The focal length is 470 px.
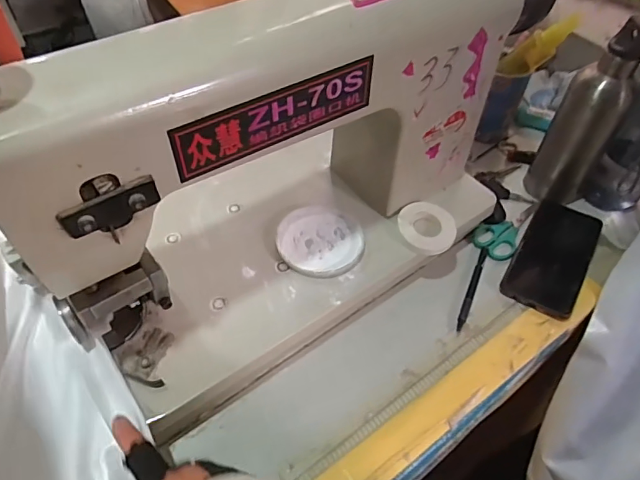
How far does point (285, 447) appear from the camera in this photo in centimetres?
43.2

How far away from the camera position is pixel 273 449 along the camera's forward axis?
0.430 m

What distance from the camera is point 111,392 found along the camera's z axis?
39.9 centimetres

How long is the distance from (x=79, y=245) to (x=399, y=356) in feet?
1.057

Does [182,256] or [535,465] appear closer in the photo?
[182,256]

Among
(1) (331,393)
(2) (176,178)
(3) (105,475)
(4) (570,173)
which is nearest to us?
(2) (176,178)

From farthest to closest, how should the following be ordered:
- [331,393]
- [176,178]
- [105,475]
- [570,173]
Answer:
1. [570,173]
2. [331,393]
3. [105,475]
4. [176,178]

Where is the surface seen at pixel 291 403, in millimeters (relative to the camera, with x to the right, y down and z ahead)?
(-28, 157, 458)

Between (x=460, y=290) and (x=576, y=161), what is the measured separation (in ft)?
0.732

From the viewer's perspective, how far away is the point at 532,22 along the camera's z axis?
47.0cm

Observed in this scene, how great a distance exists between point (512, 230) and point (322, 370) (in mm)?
302

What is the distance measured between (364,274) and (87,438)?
28.3 centimetres

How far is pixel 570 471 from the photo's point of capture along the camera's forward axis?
1.871 ft

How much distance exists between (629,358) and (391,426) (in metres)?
0.292

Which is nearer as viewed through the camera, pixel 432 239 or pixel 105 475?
pixel 105 475

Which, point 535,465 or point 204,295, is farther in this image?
point 535,465

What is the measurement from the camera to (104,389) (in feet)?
1.313

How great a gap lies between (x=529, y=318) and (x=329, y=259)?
23.3 centimetres

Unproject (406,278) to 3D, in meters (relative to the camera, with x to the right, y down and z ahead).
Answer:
(0.099, 0.044, 0.547)

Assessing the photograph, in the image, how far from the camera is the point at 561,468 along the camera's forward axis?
58.1 centimetres

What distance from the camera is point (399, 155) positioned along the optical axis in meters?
0.467

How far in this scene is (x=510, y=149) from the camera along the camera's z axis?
2.306ft

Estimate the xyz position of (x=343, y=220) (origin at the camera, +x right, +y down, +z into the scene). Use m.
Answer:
(0.026, -0.022, 0.531)
